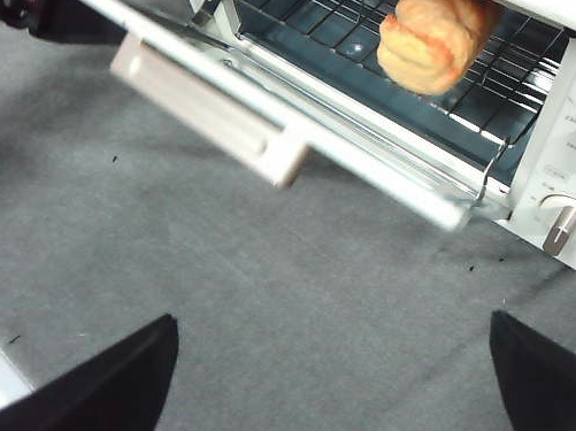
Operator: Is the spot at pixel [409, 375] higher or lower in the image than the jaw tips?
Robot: In the image, the spot at pixel [409, 375] appears lower than the jaw tips.
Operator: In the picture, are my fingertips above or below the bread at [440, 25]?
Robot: The fingertips appear below the bread at [440, 25] in the picture.
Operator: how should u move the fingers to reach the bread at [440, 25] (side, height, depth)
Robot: Go 2.3in right, 2.4in up and 7.6in forward.
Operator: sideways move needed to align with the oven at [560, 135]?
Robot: Something like 4.4in right.
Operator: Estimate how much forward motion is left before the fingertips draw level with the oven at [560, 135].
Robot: 5.9in along the approach axis.
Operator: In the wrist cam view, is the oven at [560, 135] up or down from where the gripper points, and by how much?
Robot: A correction of 0.4in up.
